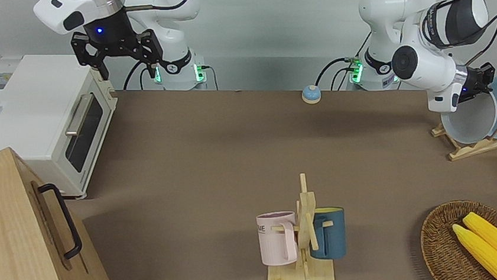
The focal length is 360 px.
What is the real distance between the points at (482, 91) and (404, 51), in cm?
33.1
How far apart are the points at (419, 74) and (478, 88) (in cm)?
29.2
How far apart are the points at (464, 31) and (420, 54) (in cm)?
9.2
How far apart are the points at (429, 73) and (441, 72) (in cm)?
3.9
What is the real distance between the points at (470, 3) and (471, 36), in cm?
6.3
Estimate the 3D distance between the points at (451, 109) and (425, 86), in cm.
10.1
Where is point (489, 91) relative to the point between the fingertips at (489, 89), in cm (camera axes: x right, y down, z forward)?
-0.3, 0.8, -0.6
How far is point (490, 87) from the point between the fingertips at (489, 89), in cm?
1.6
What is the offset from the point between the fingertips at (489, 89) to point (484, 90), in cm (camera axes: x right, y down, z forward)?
-2.3, 0.9, -2.1
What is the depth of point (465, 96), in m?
0.973
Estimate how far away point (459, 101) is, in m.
0.975
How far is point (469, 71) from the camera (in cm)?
87.8
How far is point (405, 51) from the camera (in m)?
0.789
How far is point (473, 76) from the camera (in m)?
0.883
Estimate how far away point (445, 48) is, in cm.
79.8
